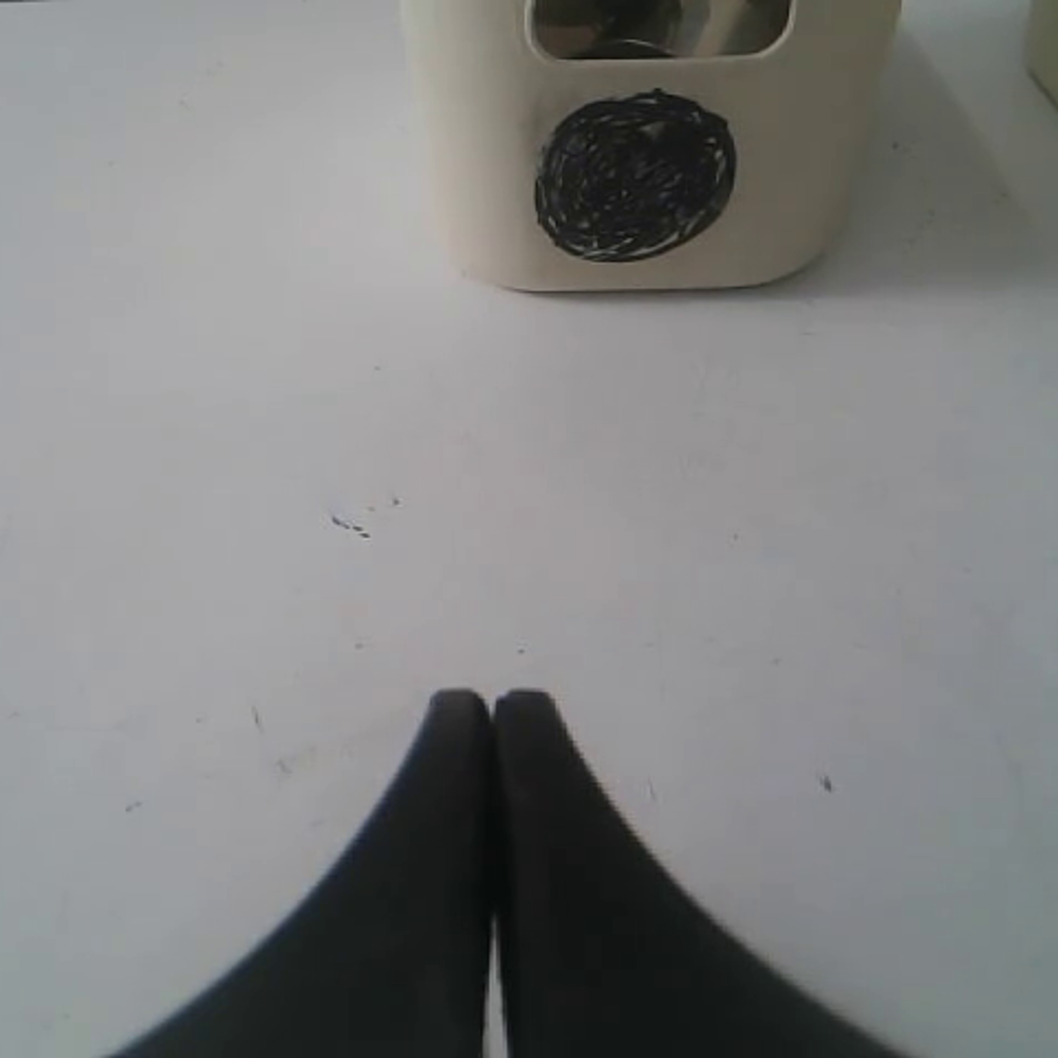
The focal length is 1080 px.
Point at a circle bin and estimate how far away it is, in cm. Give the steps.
Position in the image: (613, 164)
Edge pixels: (428, 145), (862, 145)
Apparent size = 862 - 428 = 434 px
Actual size ≈ 14.9 cm
Distance = focal length × actual size / apparent size = 1080 × 14.9 / 434 = 37.1 cm
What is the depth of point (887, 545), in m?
0.309
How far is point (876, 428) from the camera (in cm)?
34.8
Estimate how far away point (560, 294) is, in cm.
41.2
